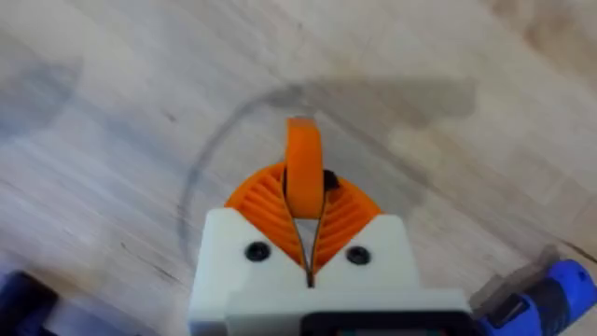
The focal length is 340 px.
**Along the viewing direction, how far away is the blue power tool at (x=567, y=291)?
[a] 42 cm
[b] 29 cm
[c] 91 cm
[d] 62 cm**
b

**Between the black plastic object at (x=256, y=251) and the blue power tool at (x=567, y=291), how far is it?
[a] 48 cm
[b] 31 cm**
b

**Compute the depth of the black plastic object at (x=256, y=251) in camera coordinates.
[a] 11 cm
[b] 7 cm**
a

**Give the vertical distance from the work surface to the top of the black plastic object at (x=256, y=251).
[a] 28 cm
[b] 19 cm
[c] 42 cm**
b

